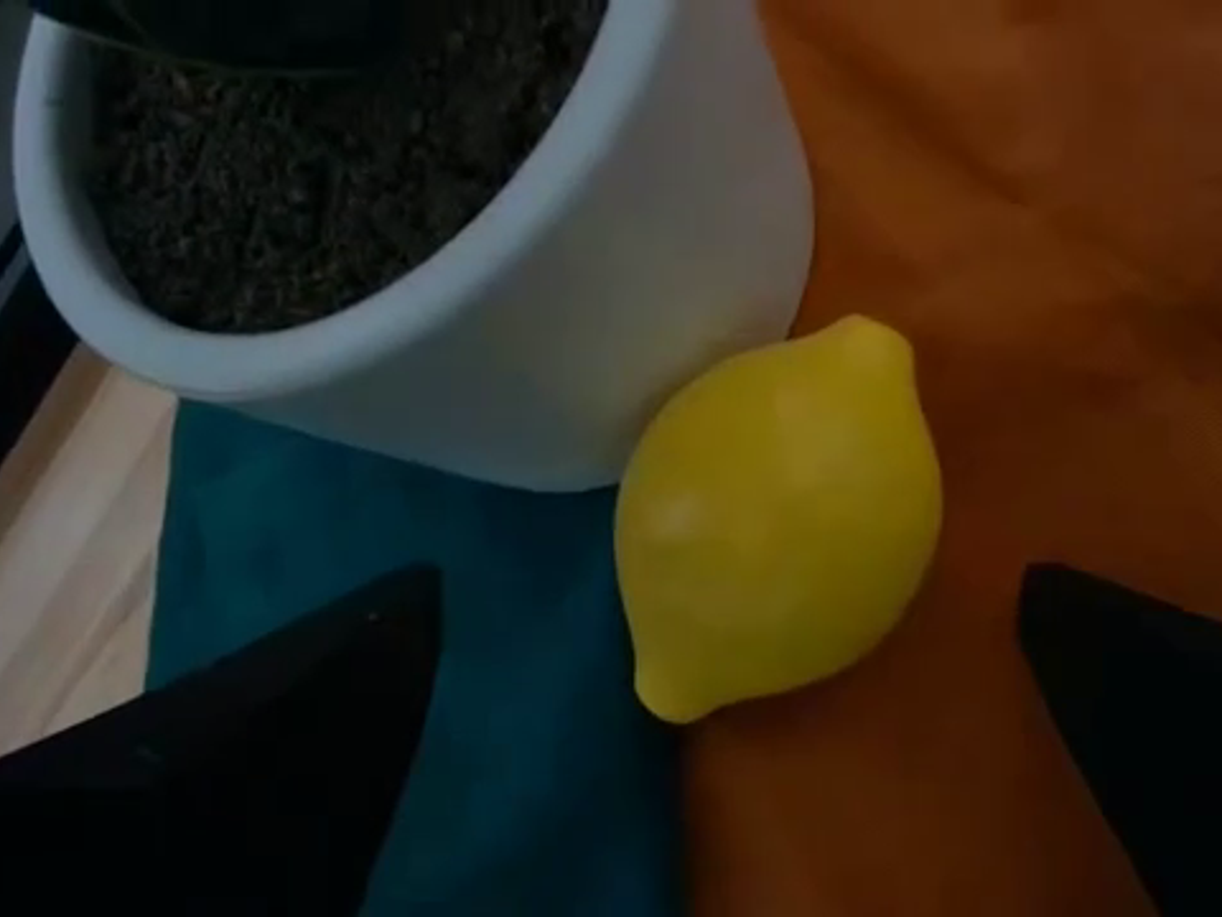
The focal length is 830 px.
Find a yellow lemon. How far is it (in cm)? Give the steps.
Pixel: (780, 518)
Opposite edges: (617, 567), (937, 466)
Size in the image = sqrt((937 - 617)**2 + (567 - 466)**2) = 336 px
Real size ~ 4.5 cm
Depth = focal length * real size / size in the image = 830 * 4.5 / 336 = 11.1 cm
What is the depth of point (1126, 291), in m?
0.116
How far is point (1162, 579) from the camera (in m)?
0.109
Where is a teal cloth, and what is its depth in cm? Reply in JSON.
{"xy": [528, 666], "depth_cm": 14.3}
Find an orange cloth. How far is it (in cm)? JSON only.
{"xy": [1116, 304], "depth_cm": 11.6}
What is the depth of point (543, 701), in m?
0.138
